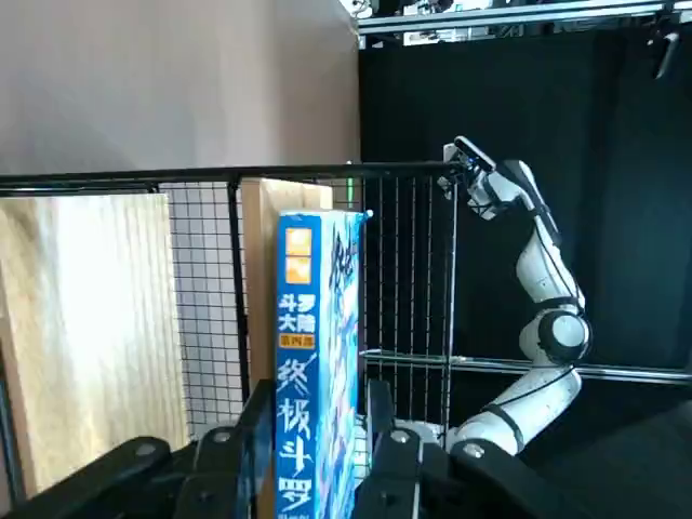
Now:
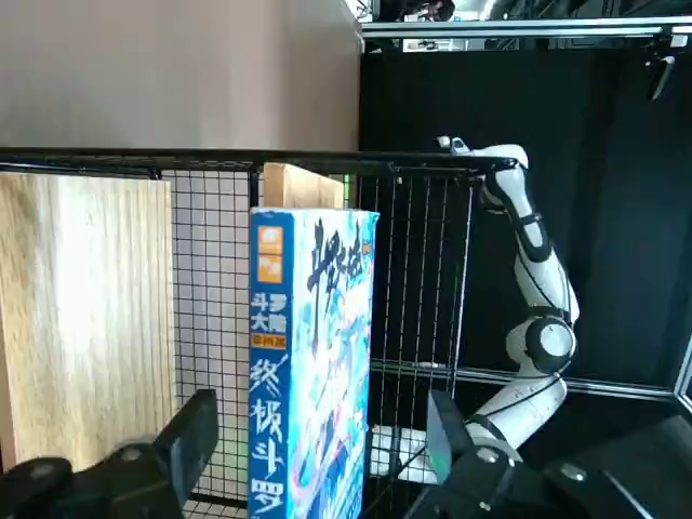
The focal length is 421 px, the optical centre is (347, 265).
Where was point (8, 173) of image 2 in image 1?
[10, 198]
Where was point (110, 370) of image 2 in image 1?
[119, 376]
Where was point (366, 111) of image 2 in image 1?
[366, 108]
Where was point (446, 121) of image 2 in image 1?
[447, 118]
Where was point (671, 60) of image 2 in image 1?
[675, 37]
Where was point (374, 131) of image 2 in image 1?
[376, 127]
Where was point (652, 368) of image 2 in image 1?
[669, 351]
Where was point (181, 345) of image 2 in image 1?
[186, 349]
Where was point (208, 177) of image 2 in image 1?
[203, 188]
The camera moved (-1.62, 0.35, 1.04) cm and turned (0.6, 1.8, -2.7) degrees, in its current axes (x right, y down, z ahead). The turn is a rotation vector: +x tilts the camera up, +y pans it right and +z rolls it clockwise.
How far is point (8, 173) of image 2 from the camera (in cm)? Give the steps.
In image 1: (10, 198)
Lens distortion: small
With the camera's turn undone = (10, 198) rotated by (-0.6, -1.8, 2.7) degrees = (-8, 184)
Disparity in x = -8 - 8 = -16 px
Pixels from centre = -8 - 347 = -355 px
Depth = (focal length * move right - pixels from centre * move ahead) / disparity = (421 * (-1.62) - (-355) * 1.04) / (-16) = (-682.02 - (-369.2)) / (-16) = -312.82 / (-16) = 19.6 cm
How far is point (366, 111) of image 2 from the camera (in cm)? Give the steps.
In image 1: (366, 108)
Lens distortion: small
With the camera's turn undone = (366, 108) rotated by (-0.6, -1.8, 2.7) degrees = (360, 114)
Disparity in x = 360 - 366 = -6 px, too small to triangulate
Depth by eye ≈ 137.6 cm
